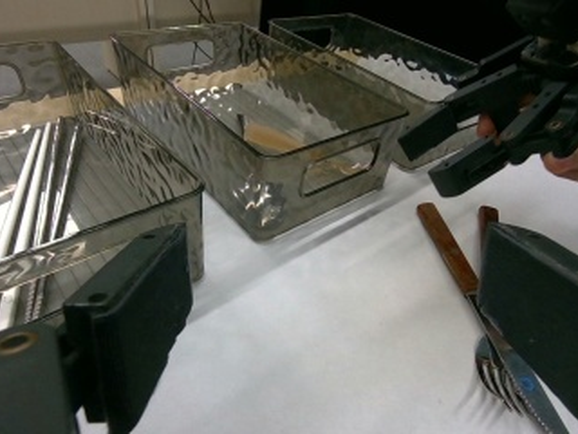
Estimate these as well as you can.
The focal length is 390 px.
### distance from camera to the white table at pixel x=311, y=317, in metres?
0.254 m

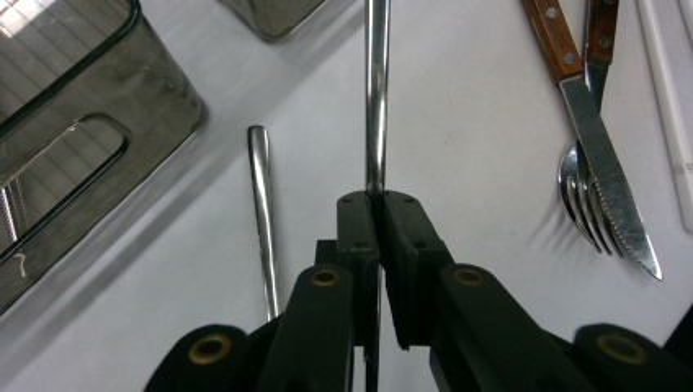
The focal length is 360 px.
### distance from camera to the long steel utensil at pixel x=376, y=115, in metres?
0.093 m

